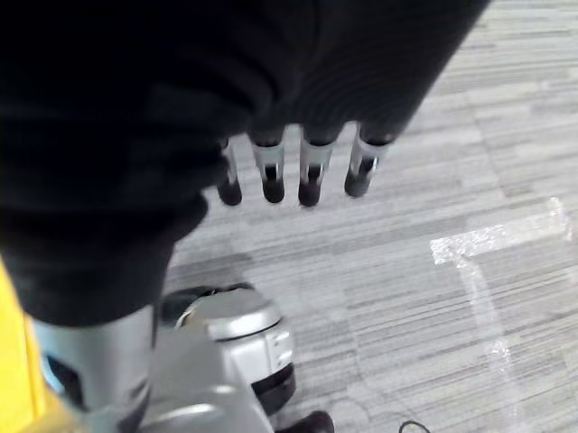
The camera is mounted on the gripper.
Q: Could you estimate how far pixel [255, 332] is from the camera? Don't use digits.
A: Twenty-six centimetres
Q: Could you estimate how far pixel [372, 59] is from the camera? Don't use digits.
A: Six centimetres
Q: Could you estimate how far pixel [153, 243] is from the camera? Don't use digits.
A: Six centimetres
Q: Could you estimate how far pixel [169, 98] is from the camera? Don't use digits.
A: Five centimetres
